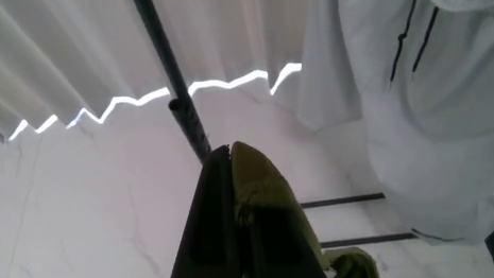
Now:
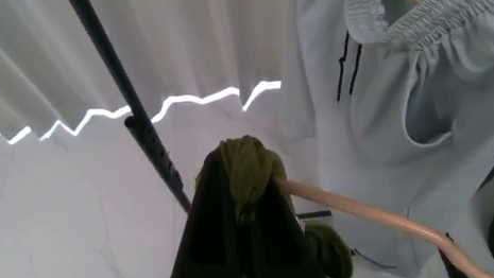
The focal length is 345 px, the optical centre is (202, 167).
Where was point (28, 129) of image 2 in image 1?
[54, 118]
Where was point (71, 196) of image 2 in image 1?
[100, 184]
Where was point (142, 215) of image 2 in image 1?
[172, 202]
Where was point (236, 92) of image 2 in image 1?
[263, 75]
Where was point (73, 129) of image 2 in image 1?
[99, 117]
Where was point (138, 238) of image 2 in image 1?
[168, 225]
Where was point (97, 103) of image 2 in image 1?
[122, 91]
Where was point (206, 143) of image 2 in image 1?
[232, 129]
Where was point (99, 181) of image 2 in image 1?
[127, 169]
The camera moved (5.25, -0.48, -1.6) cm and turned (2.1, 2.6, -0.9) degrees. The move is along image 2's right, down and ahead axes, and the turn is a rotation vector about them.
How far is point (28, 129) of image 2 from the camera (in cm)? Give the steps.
Same point in image 1: (54, 118)
Lens distortion: small
Without the rotation = (54, 118) rotated by (-2.1, -2.6, 0.9) degrees = (37, 127)
Shift in x = 37 - 28 = 9 px, too small to triangulate
Estimated depth ≈ 161.4 cm
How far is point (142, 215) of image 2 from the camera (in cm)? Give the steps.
Same point in image 1: (172, 202)
Lens distortion: small
Without the rotation = (172, 202) rotated by (-2.1, -2.6, 0.9) degrees = (155, 214)
Shift in x = 155 - 142 = 13 px
Pixels from centre = 155 - 202 = -47 px
Depth = (focal length · move right - pixels from centre · move ahead) / shift = (345 · 5.25 - (-47) · (-1.6)) / 13 = (1811.25 - 75.2) / 13 = 1736.05 / 13 = 133.5 cm
